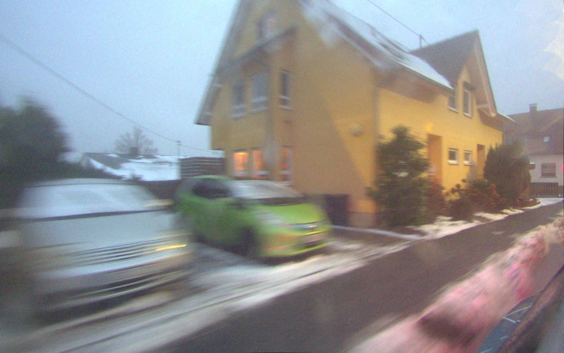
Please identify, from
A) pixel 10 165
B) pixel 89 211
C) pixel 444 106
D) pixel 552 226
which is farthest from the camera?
pixel 444 106

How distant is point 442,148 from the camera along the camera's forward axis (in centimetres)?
1185

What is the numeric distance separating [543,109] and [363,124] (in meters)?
37.1

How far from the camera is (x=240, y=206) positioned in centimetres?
525

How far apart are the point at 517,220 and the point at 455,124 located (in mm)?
4576

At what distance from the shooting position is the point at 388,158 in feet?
26.1

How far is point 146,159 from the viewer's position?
3419cm

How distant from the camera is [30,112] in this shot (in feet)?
28.5

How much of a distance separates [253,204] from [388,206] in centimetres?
438

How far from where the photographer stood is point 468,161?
13392 millimetres

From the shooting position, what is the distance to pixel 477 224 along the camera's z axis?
8892mm

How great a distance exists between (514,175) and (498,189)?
4.58ft

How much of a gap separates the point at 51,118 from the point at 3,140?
141 cm

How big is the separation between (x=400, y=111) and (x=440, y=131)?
10.6 ft

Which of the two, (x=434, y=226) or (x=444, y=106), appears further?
(x=444, y=106)

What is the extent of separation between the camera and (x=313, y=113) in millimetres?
10181

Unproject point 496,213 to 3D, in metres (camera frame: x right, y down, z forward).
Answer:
(8.41, 1.49, 11.23)

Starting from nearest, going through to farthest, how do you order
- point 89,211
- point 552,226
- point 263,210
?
point 89,211
point 263,210
point 552,226

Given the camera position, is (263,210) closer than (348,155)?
Yes

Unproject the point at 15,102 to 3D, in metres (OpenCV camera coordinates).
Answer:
(-8.08, -2.08, 8.96)

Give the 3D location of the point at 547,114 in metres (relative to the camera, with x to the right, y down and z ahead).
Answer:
(29.88, -6.21, 32.31)

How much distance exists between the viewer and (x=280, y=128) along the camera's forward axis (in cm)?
1064

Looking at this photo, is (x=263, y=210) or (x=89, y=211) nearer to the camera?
(x=89, y=211)
